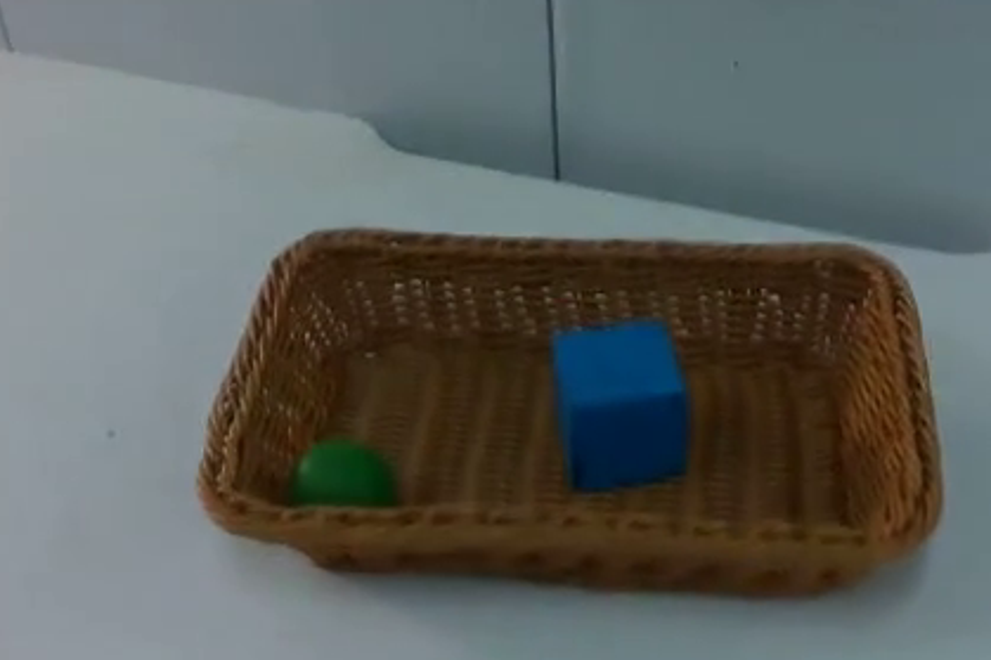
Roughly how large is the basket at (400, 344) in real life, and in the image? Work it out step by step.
Physical span ≈ 29.6 cm
Opposite edges: (215, 403), (932, 423)
Apparent span = √((932 - 215)² + (423 - 403)²) = 717 px
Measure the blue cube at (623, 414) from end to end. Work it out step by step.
Physical span ≈ 6.9 cm
Opposite edges: (611, 327), (633, 484)
Apparent span = √((633 - 611)² + (484 - 327)²) = 159 px
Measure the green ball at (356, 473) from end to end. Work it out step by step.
Physical span ≈ 4.0 cm
Opposite edges: (294, 473), (393, 473)
Apparent span = 393 - 294 = 99 px
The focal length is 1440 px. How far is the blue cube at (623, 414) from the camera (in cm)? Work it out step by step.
Depth = focal length · physical span / apparent span = 1440 · 6.9 / 159 = 62.5 cm
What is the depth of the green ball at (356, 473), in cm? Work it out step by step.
Depth = focal length · physical span / apparent span = 1440 · 4.0 / 99 = 58.2 cm
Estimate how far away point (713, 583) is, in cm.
58.4
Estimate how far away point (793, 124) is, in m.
0.787
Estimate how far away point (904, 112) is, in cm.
75.7
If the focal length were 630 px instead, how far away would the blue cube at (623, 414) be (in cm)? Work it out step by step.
Depth = focal length · physical span / apparent span = 630 · 6.9 / 159 = 27.3 cm
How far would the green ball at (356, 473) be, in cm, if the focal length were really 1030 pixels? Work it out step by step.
Depth = focal length · physical span / apparent span = 1030 · 4.0 / 99 = 41.6 cm
